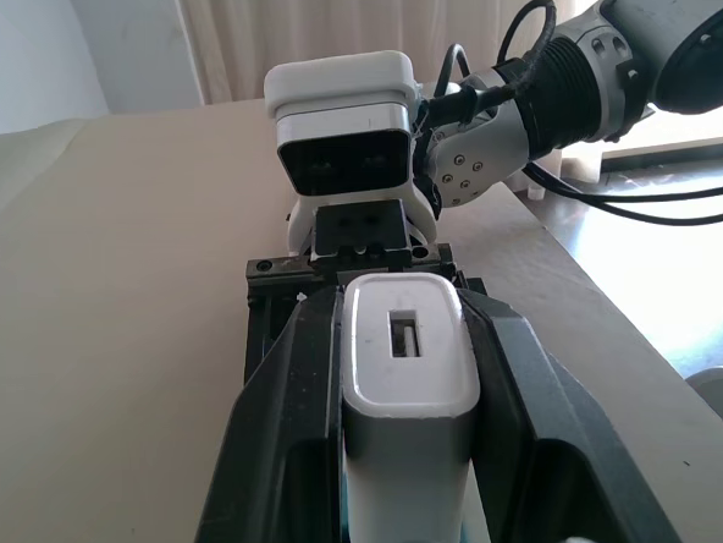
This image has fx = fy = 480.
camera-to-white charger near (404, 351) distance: 86 mm
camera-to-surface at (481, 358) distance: 78 mm
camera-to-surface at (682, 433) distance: 185 mm
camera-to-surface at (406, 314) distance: 91 mm
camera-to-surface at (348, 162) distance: 161 mm
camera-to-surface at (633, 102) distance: 238 mm
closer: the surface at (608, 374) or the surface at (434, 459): the surface at (434, 459)
